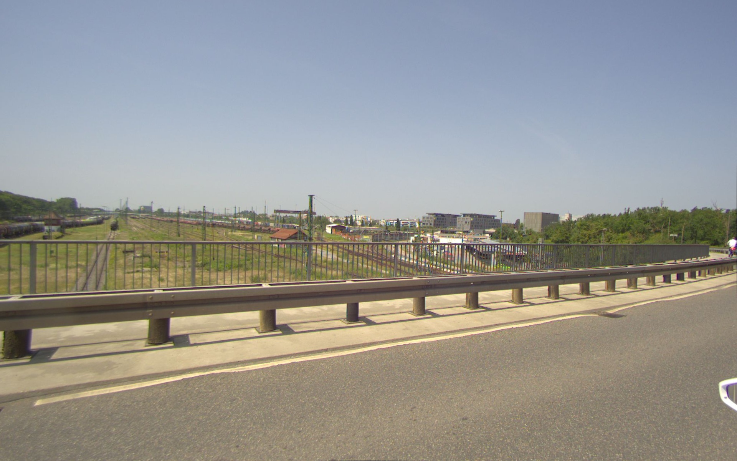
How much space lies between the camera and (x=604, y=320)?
6874mm

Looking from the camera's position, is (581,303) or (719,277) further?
(719,277)

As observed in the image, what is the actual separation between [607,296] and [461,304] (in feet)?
14.5

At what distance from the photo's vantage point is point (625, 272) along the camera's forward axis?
1009 cm

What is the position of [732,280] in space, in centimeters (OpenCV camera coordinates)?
(1300, 163, 1360)

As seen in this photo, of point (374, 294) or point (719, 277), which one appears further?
point (719, 277)

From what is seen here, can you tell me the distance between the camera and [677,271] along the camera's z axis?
14.6m

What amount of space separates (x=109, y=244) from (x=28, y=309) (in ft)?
137

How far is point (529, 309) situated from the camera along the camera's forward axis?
7.30 meters

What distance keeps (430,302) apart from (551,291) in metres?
3.29

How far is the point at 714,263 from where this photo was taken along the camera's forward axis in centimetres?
1640

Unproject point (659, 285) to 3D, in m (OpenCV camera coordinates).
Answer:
(8.56, 1.48, 11.24)

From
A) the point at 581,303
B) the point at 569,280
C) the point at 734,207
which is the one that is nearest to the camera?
the point at 581,303

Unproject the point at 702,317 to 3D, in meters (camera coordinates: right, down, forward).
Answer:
(6.47, 1.57, 7.38)

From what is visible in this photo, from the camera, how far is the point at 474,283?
6.94m

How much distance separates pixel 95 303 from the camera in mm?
41719

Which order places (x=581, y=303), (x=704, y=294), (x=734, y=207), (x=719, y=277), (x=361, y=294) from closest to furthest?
(x=361, y=294), (x=581, y=303), (x=704, y=294), (x=719, y=277), (x=734, y=207)

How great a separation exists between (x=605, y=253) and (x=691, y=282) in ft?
12.3

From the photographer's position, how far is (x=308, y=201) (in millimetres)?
67383

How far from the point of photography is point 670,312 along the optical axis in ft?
25.3

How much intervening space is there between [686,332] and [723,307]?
11.1 ft

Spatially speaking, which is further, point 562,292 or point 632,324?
point 562,292

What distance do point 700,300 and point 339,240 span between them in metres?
9.07
